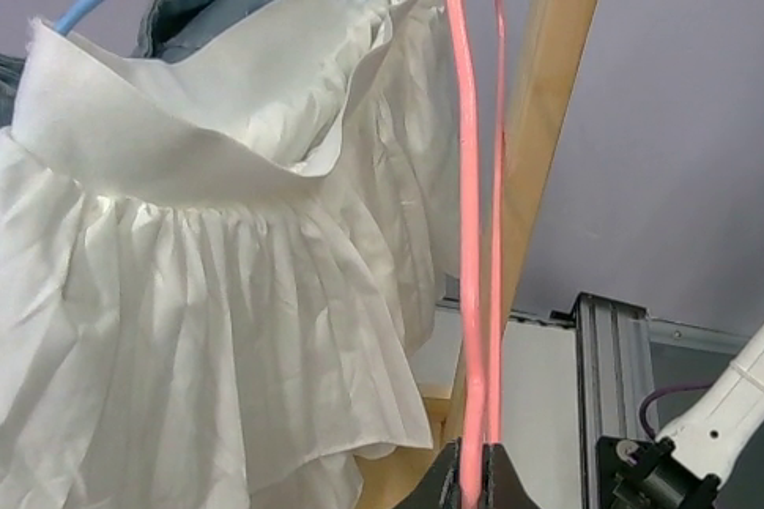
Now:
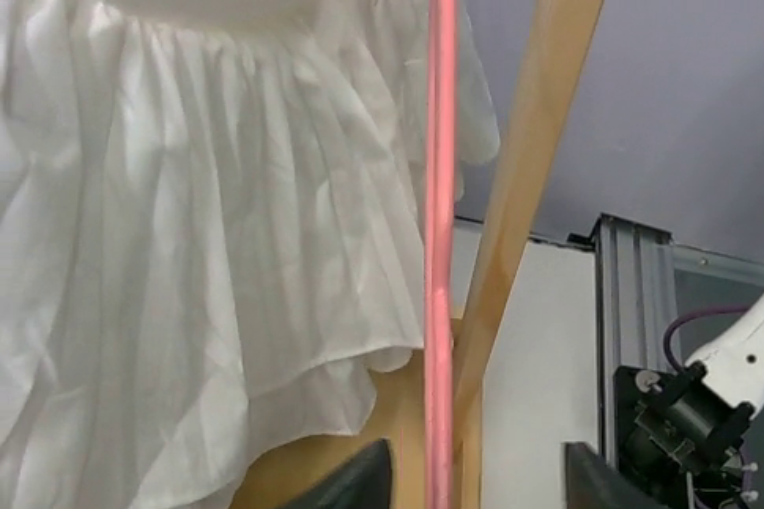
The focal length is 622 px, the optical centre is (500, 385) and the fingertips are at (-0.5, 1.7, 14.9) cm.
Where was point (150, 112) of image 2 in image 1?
[176, 279]
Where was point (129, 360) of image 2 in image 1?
[147, 472]
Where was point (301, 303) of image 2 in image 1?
[300, 409]
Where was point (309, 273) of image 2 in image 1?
[307, 385]
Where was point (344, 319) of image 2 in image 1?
[337, 420]
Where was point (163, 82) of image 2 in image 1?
[188, 254]
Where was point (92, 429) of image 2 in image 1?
out of view
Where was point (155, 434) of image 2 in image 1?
out of view
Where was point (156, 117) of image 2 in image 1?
[181, 282]
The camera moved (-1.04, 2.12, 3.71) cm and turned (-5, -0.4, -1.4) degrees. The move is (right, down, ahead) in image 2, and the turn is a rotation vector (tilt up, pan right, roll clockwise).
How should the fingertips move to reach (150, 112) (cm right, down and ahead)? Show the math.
In image 1: (176, 279)
Lens distortion: small
Without the rotation = (176, 279) rotated by (5, 0.4, 1.4) degrees = (179, 215)
Shift in y = 215 - 112 = 103 px
Pixels from centre = 215 - 385 = -170 px
Depth = (focal length · move down - pixels from centre · move ahead) / shift = (622 · 2.12 - (-170) · 3.71) / 103 = (1318.64 - (-630.7)) / 103 = 1949.34 / 103 = 18.9 cm
Right of the camera ≈ -10.8 cm
Down from the camera ≈ -8.4 cm
Offset = (right, down, depth) - fingertips = (-10.8, -8.4, 18.9) - (-0.5, 1.7, 14.9) = (-10.3, -10.1, 4.0) cm
If I closed now, would that point be between the fingertips? no
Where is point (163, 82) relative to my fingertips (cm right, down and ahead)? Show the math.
In image 1: (188, 254)
Lens distortion: small
Without the rotation = (188, 254) rotated by (5, 0.4, 1.4) degrees = (190, 189)
Shift in y = 189 - 82 = 107 px
Pixels from centre = 189 - 385 = -196 px
Depth = (focal length · move down - pixels from centre · move ahead) / shift = (622 · 2.12 - (-196) · 3.71) / 107 = (1318.64 - (-727.16)) / 107 = 2045.8 / 107 = 19.1 cm
Right of the camera ≈ -10.5 cm
Down from the camera ≈ -9.5 cm
Offset = (right, down, depth) - fingertips = (-10.5, -9.5, 19.1) - (-0.5, 1.7, 14.9) = (-10.0, -11.2, 4.2) cm
If I closed now, would that point be between the fingertips? no
